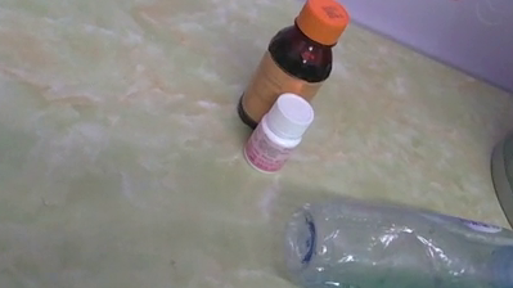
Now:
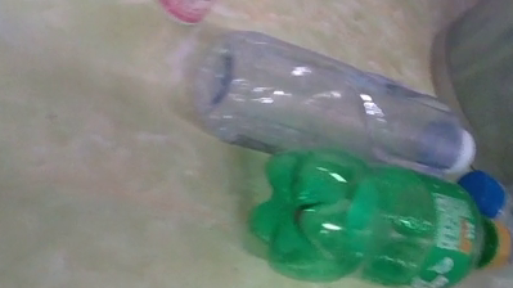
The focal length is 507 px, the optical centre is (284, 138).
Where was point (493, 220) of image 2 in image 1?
out of view
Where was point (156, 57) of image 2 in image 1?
[248, 203]
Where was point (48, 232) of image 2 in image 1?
out of view
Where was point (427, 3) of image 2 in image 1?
[481, 119]
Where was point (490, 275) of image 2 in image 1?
out of view
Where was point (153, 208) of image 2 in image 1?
out of view
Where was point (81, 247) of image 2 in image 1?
out of view
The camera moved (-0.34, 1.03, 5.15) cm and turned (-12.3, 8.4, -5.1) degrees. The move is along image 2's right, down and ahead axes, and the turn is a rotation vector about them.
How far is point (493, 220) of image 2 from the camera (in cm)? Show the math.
Same point in image 1: out of view, so can't triangulate
Estimated depth: about 29.8 cm
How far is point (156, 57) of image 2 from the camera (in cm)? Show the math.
Same point in image 1: (248, 203)
Lens distortion: small
Corrected for the turn = (248, 203) rotated by (12.3, -8.4, 5.1) degrees = (171, 87)
Disparity in y = 87 - 57 = 30 px
Pixels from centre = 87 - 138 = -51 px
Depth = (focal length * move down - pixels from centre * move ahead) / disparity = (507 * 1.03 - (-51) * 5.15) / 30 = (522.21 - (-262.65)) / 30 = 784.86 / 30 = 26.2 cm
